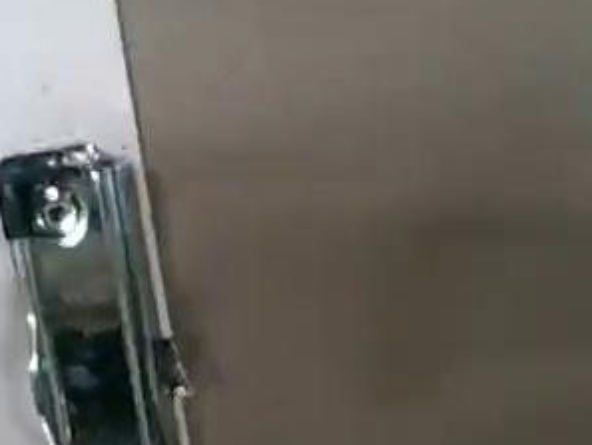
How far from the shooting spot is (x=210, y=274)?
0.16 m

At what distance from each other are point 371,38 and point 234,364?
2.84 inches

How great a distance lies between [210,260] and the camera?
0.16m

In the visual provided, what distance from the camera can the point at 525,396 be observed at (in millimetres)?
170

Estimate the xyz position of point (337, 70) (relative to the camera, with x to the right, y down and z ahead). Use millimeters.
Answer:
(8, -30, 160)

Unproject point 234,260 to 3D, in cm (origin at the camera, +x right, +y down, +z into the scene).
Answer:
(-1.3, 0.8, 16.2)

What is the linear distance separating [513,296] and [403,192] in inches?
1.26

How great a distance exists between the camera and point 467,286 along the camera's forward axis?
16.7cm

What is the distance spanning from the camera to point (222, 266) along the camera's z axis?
16.2 cm

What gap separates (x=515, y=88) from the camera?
0.537 feet

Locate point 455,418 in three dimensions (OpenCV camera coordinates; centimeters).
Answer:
(3.4, 4.2, 16.9)

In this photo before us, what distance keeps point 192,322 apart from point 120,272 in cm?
2.2

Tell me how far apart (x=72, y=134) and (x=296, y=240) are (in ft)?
0.17

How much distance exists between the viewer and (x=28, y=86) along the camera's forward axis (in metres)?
0.15

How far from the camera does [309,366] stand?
166 millimetres

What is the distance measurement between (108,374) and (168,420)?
1.7 centimetres

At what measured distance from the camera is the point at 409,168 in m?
0.16
